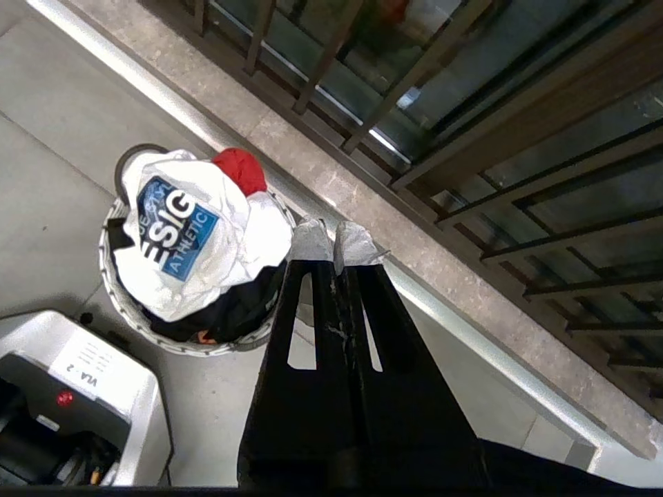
Question: How far is the garment at <194, 239> from where the picture was taken?
Answer: I'd estimate 27.1 in.

Question: Say which is nearer to the lens: point <67, 260> or the single laundry basket at <125, 306>.
Answer: Closer: the single laundry basket at <125, 306>

Question: Camera distance of point <192, 198>?
Answer: It's about 27.0 in away.

